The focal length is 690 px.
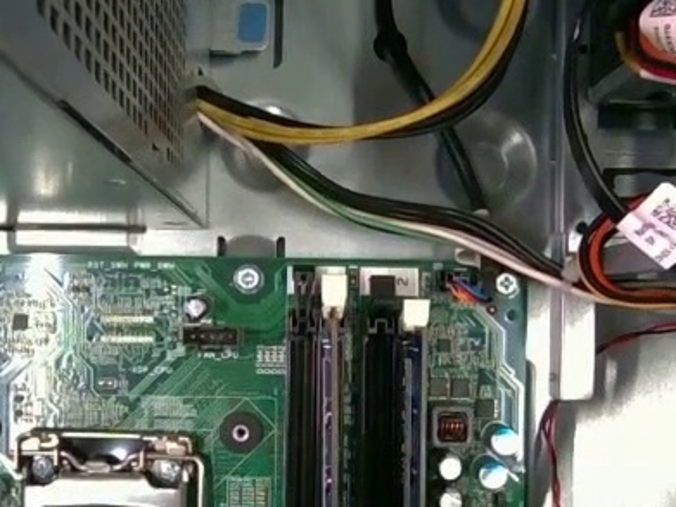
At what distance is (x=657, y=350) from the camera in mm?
214

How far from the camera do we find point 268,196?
0.206 metres

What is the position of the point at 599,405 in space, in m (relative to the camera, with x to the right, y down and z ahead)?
(0.080, 0.047, 0.211)

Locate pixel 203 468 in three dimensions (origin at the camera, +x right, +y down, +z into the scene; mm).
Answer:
(-38, 60, 185)

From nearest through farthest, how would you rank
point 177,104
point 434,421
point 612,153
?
point 177,104, point 434,421, point 612,153

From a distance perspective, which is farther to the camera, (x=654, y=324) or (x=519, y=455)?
(x=654, y=324)

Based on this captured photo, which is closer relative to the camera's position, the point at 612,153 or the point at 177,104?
the point at 177,104

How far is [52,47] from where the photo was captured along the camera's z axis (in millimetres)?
77

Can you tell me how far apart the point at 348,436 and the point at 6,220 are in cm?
11.3

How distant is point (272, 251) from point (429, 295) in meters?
0.048

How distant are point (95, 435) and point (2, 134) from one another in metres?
0.116

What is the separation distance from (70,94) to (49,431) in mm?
132

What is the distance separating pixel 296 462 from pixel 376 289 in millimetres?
49

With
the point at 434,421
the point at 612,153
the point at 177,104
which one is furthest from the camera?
the point at 612,153

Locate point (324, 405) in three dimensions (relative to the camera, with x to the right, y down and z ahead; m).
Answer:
(-0.004, 0.039, 0.175)

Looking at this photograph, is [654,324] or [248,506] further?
[654,324]

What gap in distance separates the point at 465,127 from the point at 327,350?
82 mm

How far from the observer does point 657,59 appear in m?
0.151

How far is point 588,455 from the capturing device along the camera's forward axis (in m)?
0.209

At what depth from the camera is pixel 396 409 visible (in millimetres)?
173

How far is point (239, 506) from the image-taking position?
0.188 meters

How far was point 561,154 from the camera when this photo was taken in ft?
0.688

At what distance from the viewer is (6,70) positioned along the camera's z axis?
0.068 meters
